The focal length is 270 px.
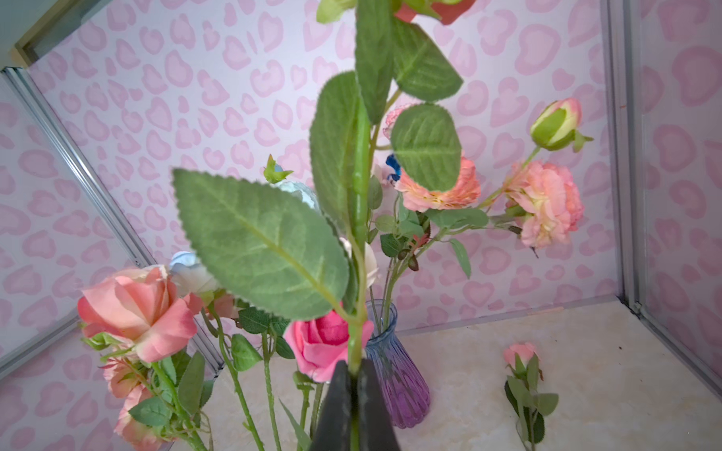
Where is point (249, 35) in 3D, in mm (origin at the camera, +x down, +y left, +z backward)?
(-375, 234, -550)

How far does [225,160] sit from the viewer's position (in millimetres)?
663

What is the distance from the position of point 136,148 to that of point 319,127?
2.796 feet

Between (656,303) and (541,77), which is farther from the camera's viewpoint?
(656,303)

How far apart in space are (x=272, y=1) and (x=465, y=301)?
0.763 metres

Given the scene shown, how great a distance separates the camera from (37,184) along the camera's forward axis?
0.629m

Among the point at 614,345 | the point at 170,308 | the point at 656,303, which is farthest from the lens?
the point at 656,303

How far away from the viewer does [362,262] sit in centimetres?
8.4

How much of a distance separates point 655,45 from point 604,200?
0.253 metres

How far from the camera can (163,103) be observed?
0.629m

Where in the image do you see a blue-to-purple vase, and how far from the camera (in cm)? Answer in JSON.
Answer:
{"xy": [402, 388], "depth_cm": 49.1}

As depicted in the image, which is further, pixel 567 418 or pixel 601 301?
pixel 601 301

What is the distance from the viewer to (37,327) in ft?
1.893

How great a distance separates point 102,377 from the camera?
66.0 cm

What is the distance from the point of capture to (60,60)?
0.618m

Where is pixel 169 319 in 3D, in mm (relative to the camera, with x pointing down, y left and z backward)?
(75, 162, -220)

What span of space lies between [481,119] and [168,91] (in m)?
0.709

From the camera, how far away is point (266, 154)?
64.0 cm
